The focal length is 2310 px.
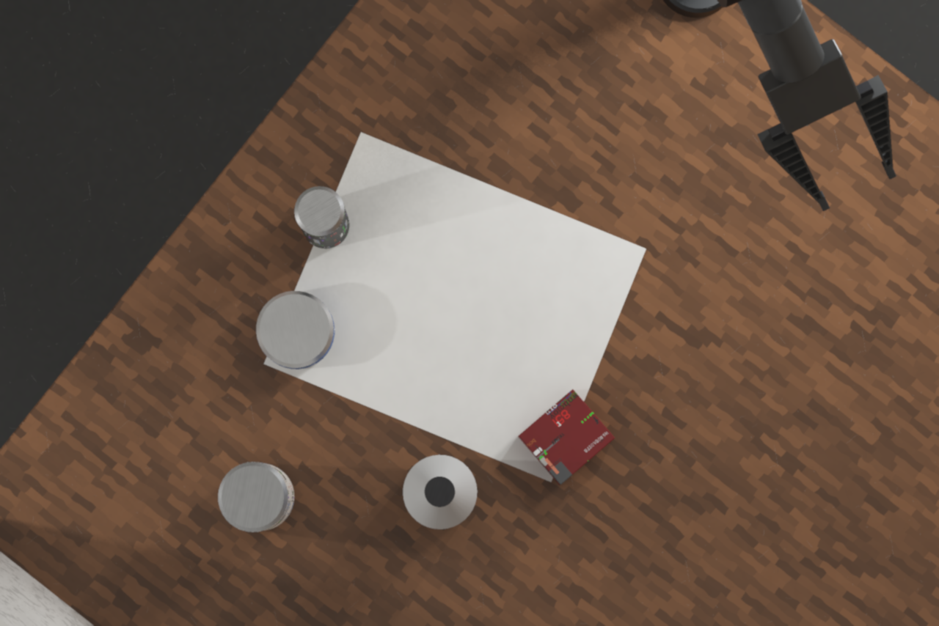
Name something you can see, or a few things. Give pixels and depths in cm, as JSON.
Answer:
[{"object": "box", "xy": [566, 437], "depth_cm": 252.6}]

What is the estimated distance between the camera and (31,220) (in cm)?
338.1

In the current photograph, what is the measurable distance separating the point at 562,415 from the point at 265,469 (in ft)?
1.095

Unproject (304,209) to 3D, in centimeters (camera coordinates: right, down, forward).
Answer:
(-17.4, -11.0, 243.6)

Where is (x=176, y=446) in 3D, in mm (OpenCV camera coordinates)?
(-324, 148, 2549)

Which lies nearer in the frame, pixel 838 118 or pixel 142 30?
pixel 838 118

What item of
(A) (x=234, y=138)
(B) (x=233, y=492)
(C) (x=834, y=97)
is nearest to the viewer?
(C) (x=834, y=97)

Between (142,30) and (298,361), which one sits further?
(142,30)

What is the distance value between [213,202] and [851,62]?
732mm

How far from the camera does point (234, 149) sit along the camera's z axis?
3393mm

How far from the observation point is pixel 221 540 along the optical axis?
2.541 metres

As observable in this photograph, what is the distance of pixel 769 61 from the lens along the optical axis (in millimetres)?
2128

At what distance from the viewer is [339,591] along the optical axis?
8.326 feet

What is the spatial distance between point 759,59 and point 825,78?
0.449 meters

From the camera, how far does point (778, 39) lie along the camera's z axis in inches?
82.55

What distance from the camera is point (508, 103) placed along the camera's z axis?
2.583 m

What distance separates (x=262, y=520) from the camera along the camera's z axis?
2434mm

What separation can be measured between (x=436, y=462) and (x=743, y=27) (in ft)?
2.077
